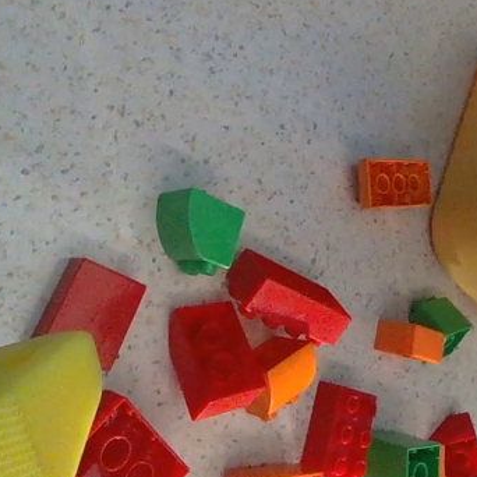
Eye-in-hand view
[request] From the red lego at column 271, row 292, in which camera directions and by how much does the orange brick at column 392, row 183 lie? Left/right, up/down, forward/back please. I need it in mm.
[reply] Right 71 mm, up 49 mm, forward 91 mm.
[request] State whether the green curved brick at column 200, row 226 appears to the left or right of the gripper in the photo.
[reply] Left.
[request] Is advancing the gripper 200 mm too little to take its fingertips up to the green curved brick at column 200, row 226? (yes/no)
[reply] No.
